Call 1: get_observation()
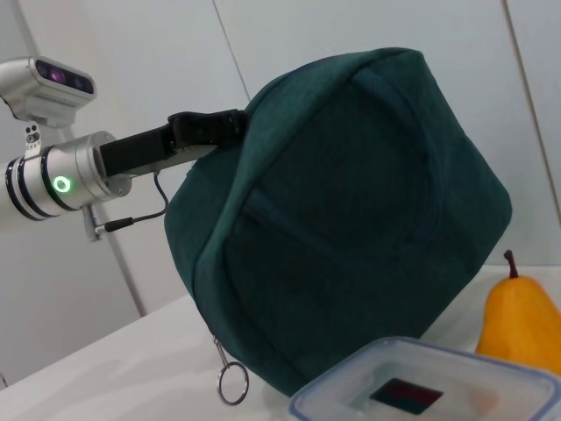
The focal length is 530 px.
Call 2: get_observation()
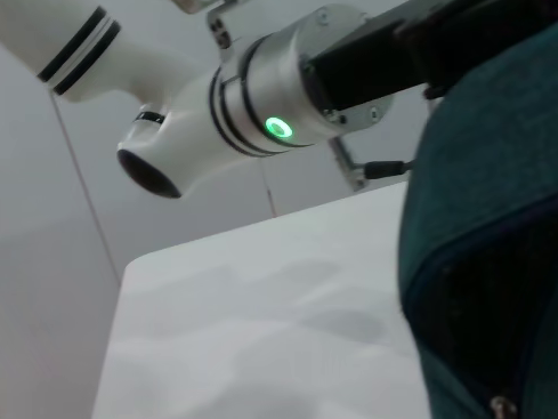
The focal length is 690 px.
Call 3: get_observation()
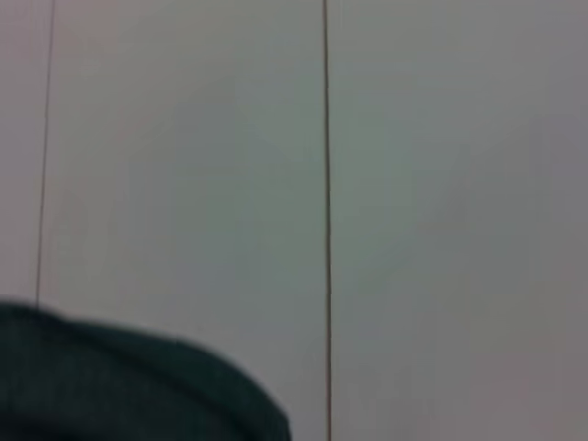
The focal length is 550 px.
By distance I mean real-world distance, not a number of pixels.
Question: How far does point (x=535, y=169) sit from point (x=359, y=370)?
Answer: Approximately 20.8 cm

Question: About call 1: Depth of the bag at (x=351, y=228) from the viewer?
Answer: Approximately 34.0 cm

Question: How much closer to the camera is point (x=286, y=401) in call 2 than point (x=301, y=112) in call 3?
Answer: 7.5 cm

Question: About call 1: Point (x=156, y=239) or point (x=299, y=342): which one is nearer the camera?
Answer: Point (x=299, y=342)

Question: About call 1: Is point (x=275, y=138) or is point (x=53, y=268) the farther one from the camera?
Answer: Point (x=53, y=268)

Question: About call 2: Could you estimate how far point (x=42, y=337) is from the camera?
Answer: Approximately 143.2 cm

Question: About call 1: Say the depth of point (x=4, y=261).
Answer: Approximately 117.0 cm

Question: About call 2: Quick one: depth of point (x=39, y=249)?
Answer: Approximately 135.7 cm

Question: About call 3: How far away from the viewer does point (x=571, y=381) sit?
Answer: Approximately 39.5 cm

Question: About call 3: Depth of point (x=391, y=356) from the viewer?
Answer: Approximately 44.4 cm

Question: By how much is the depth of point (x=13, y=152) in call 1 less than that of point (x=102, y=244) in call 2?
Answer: 20.2 cm

